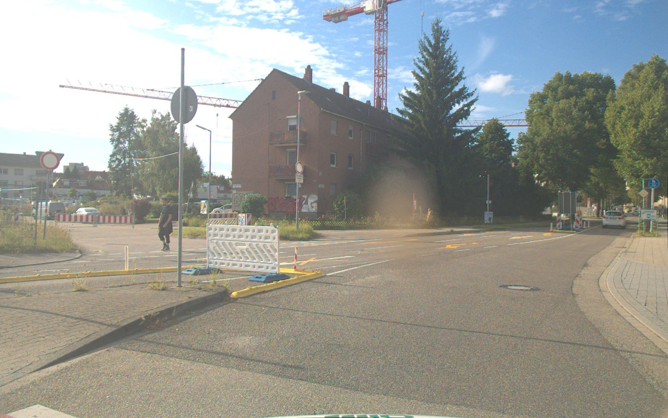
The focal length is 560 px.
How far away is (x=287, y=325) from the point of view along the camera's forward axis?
7.22 meters

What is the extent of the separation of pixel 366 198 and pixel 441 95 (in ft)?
42.5

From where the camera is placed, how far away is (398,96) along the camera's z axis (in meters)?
54.4

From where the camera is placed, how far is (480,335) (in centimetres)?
681

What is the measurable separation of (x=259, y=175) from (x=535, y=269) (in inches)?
1514

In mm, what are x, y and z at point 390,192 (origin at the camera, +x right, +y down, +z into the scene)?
(4483, -1140, 49378)

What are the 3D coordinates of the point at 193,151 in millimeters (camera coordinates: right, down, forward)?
(-17361, -6115, 66892)

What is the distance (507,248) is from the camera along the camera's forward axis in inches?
900

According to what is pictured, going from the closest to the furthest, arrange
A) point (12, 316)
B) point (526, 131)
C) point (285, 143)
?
point (12, 316) → point (285, 143) → point (526, 131)

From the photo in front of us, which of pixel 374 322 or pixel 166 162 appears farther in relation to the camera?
pixel 166 162

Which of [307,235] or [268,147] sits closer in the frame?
[307,235]

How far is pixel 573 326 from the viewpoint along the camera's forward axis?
7.62 m

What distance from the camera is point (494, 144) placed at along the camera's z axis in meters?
72.9

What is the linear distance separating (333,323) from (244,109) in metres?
46.5

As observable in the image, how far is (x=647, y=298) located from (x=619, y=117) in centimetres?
3211

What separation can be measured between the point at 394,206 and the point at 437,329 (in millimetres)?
42176

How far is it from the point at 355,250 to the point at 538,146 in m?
45.3

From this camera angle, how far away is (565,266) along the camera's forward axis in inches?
640

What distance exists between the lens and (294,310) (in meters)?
8.25

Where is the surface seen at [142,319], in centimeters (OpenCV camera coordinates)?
(-238, 131, 679)

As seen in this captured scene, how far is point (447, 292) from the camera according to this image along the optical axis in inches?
414

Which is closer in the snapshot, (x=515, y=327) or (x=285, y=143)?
(x=515, y=327)

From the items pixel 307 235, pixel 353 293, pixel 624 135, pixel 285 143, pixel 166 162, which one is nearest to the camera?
pixel 353 293
